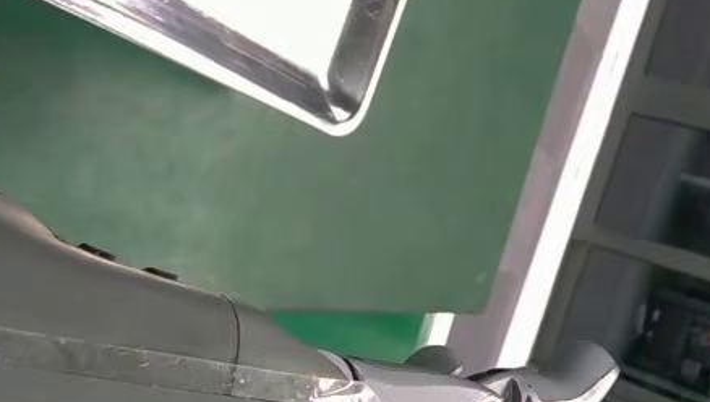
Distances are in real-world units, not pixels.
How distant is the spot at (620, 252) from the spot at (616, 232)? about 8.5 centimetres
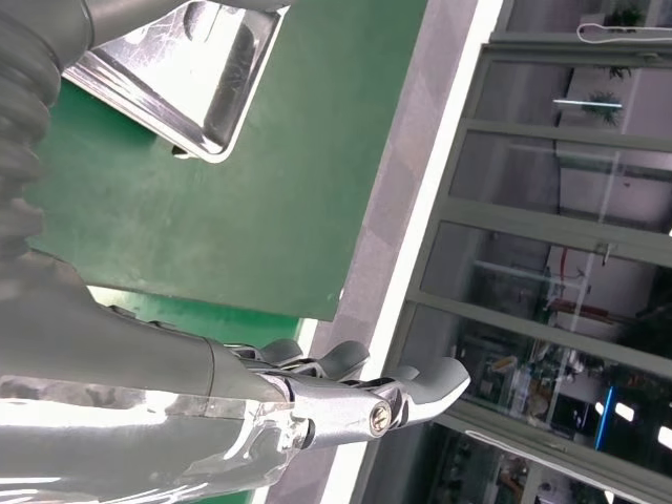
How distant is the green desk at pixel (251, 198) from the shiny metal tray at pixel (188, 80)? about 20.2 centimetres
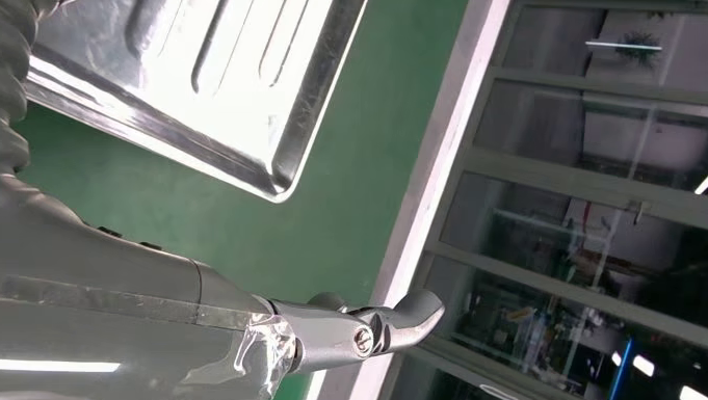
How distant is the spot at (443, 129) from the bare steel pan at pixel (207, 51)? about 230.9 centimetres
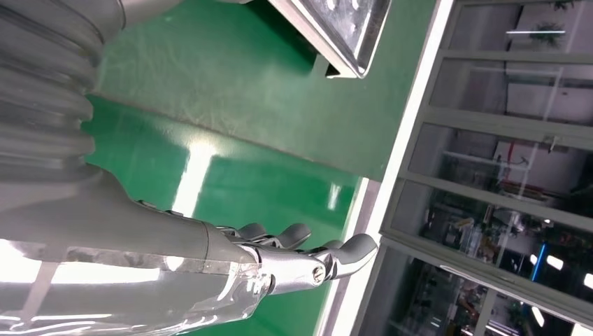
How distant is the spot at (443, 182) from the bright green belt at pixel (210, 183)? about 248.8 centimetres
